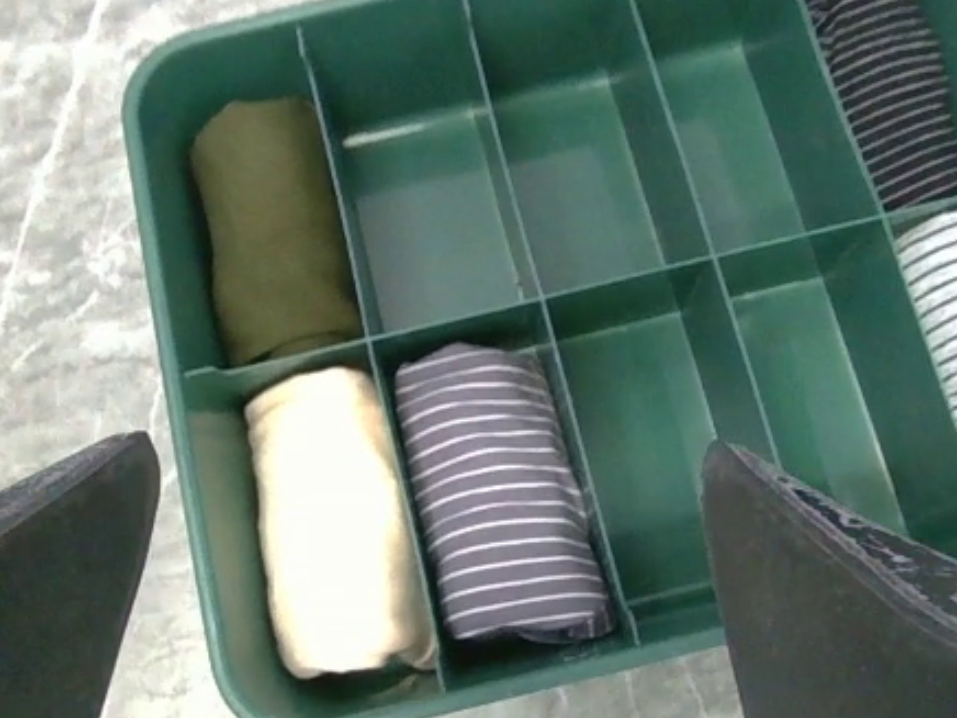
Right or left: which way to slide the gripper toward the olive cloth at (284, 290)?
=> Pretty sure it's left.
Along the gripper's forward direction, how far do the fingertips have left to the olive cloth at (284, 290)?
=> Something like 14.7 cm.
